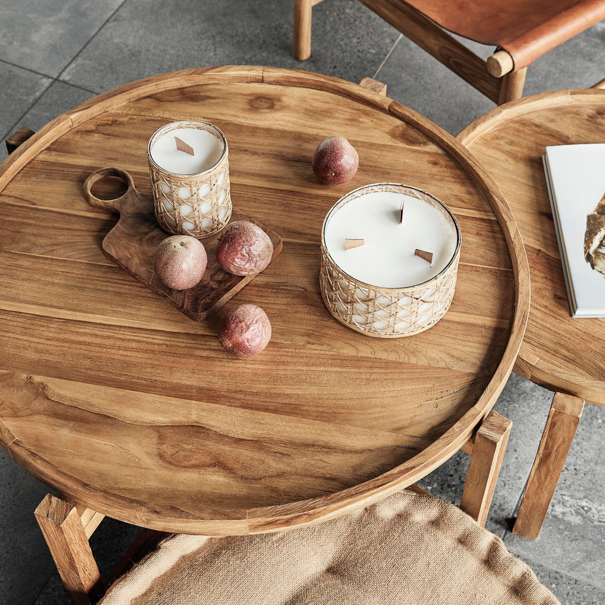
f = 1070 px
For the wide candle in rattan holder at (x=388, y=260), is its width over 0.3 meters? No
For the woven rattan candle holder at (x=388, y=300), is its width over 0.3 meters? No
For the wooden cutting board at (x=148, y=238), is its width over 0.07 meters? Yes
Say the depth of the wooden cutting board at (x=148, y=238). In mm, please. 1223 millimeters
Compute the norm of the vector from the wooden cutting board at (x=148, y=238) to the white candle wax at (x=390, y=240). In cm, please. 29.2 centimeters
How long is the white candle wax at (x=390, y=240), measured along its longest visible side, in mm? 140 millimeters
